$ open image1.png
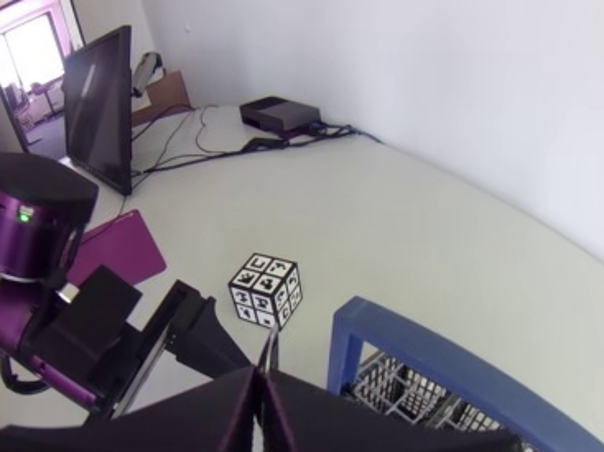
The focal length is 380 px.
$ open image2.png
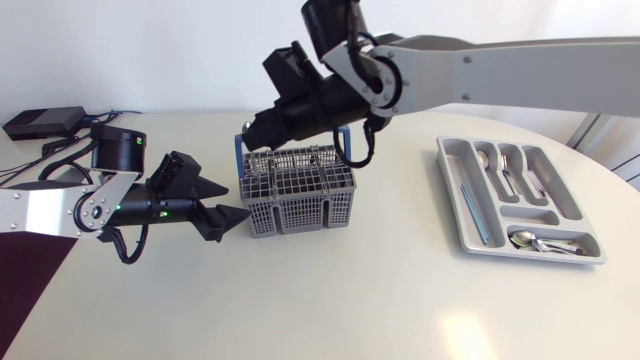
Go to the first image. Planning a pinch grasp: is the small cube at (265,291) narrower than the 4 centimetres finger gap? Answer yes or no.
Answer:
no
